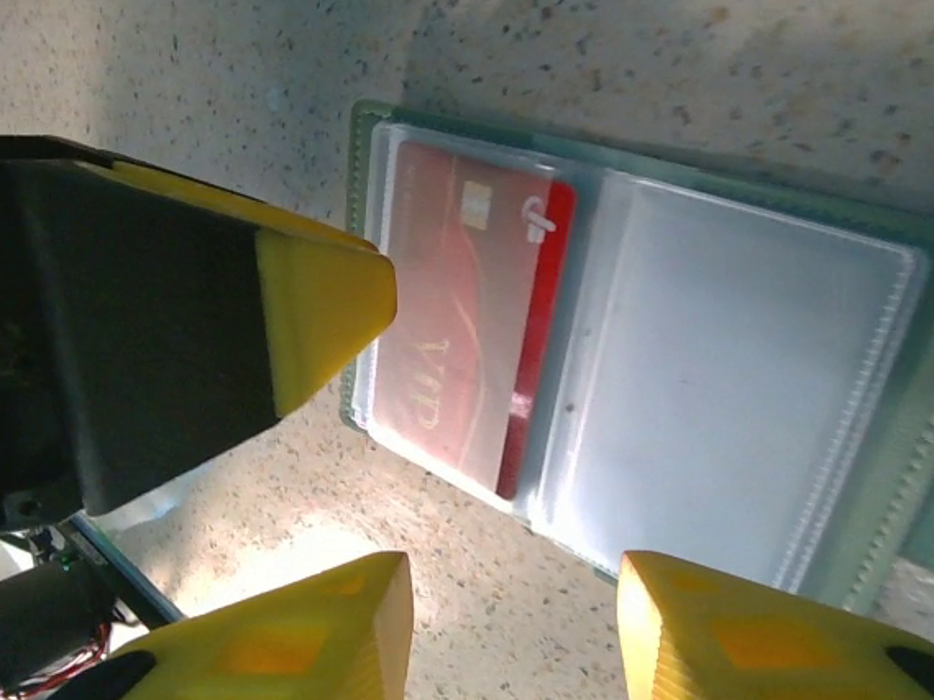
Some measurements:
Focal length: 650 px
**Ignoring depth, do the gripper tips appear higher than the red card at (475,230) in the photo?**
no

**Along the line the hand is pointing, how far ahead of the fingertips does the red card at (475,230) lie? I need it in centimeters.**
8.8 centimeters

